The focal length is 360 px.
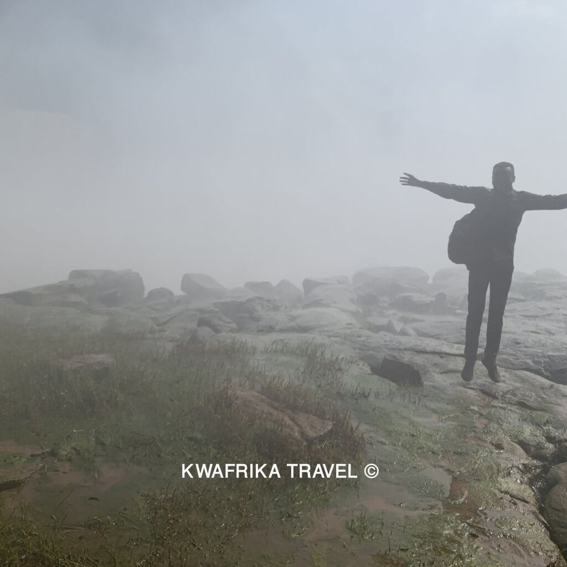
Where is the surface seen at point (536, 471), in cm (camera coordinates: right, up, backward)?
(334, -248, -469)

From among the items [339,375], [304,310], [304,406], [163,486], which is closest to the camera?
[163,486]

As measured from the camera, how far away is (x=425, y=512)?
3758 millimetres

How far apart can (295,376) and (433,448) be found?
11.9 feet

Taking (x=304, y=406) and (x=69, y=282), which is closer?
(x=304, y=406)

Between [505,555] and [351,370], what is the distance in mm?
5957

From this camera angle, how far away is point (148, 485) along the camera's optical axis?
4.04 m

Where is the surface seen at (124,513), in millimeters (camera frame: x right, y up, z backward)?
(-1555, -2256, -3482)

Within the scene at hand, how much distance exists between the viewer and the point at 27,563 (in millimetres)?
2686

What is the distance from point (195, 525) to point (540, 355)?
1016cm

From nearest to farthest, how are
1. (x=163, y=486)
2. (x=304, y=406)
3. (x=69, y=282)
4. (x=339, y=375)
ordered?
(x=163, y=486), (x=304, y=406), (x=339, y=375), (x=69, y=282)

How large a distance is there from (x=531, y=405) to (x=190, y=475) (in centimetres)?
650

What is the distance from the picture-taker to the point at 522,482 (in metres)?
4.42

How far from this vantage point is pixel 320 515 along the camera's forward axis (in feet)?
12.2

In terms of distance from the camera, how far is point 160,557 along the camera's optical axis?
2.90 m

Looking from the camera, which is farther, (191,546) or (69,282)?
(69,282)

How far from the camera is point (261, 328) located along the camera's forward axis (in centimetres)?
1536

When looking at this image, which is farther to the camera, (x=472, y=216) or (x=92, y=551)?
(x=472, y=216)

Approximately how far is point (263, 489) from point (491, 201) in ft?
21.1

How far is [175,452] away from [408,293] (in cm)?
2942

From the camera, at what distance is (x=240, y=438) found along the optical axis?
16.3 ft

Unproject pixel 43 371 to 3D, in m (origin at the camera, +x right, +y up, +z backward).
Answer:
(-4.76, -1.75, -7.04)

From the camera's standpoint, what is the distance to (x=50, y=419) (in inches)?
212
